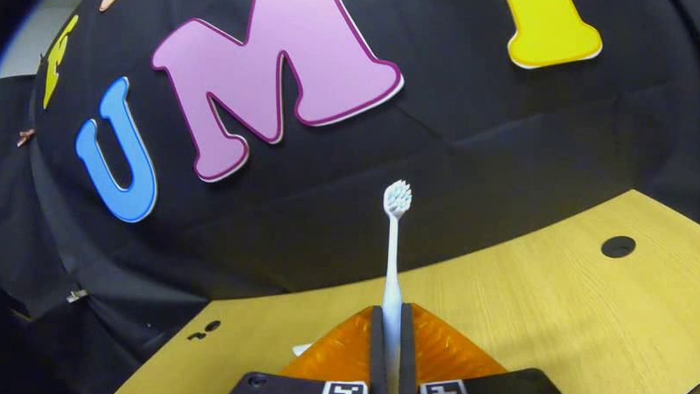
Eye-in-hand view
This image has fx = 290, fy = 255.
Q: Depth reading at the spot at (475, 176) in centimetres? Return JSON.
A: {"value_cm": 36.4}
Q: Of the spot at (540, 93) and the spot at (532, 168), which has the smaller depth? Return JSON.
A: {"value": "spot at (540, 93)"}
Q: What distance is there between the spot at (532, 168) and the spot at (468, 362) in centimetres? Return JSON.
A: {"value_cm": 36.1}
Q: Determine the distance from the spot at (544, 160) to the spot at (540, 93). I need it in centimetres. Return JSON.
A: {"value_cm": 11.2}
Q: Does the spot at (468, 362) or the spot at (544, 160) sit farther from the camera? Return JSON.
A: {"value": "spot at (544, 160)"}
Q: depth from camera for the spot at (267, 12)
I need it in centimetres. Return JSON.
A: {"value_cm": 30.0}
